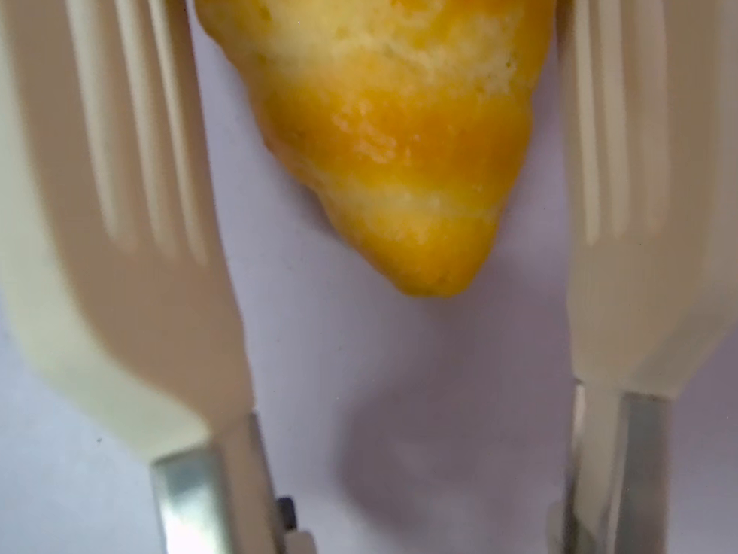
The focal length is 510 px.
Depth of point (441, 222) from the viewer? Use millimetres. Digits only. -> 84
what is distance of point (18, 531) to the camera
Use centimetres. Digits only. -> 12.0
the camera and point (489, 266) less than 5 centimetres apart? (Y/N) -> N
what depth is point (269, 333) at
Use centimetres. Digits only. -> 11.3
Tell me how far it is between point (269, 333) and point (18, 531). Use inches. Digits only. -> 2.5
